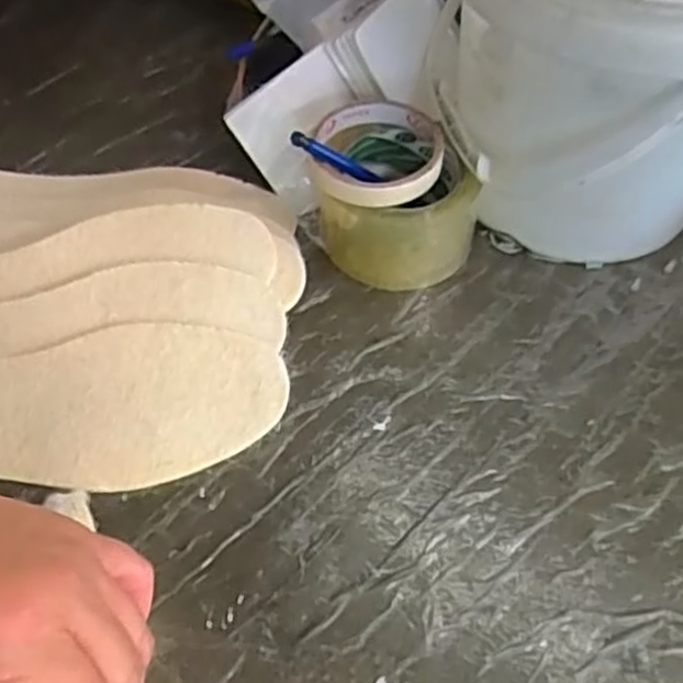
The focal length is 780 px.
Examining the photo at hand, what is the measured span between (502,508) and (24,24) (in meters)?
0.60

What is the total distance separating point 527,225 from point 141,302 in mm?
256

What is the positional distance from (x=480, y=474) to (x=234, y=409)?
0.483ft

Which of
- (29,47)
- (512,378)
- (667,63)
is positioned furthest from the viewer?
(29,47)

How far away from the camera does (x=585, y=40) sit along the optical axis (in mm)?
395

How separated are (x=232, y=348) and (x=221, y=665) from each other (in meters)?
0.18

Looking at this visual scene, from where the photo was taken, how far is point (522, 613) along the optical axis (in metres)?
0.39

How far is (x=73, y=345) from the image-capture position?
46.1 cm

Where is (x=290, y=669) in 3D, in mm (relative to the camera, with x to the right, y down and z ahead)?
(-25, 163, 380)

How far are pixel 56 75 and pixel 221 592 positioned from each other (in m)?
0.47

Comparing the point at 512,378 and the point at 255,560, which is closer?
the point at 255,560

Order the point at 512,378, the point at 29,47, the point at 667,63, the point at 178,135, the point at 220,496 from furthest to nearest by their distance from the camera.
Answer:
the point at 29,47, the point at 178,135, the point at 512,378, the point at 220,496, the point at 667,63

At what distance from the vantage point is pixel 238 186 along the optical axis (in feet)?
1.88

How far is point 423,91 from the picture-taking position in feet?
1.92

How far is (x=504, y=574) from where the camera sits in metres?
0.40

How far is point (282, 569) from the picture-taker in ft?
1.35

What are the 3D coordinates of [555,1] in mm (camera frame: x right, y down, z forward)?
(107, -169, 393)

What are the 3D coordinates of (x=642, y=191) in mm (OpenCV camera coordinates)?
(180, -89, 464)

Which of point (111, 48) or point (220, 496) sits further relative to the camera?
point (111, 48)

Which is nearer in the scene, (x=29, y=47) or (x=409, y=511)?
(x=409, y=511)

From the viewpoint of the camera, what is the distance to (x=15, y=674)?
0.23 m

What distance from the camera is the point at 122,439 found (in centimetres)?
44.4

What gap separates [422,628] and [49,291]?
0.960ft
